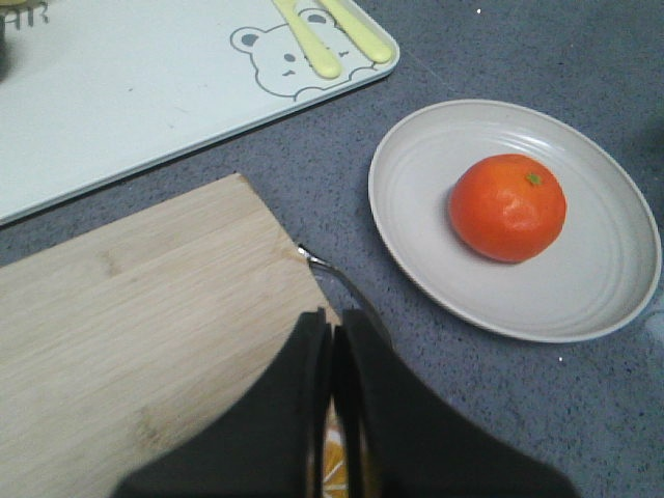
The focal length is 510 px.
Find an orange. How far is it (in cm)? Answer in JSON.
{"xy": [508, 204], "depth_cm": 30.6}
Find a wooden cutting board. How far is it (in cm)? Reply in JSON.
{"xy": [139, 326], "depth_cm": 27.1}
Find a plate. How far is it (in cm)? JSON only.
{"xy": [584, 287], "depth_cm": 34.2}
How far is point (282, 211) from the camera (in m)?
0.34
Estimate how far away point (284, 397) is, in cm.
8.1
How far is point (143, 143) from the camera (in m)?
0.35
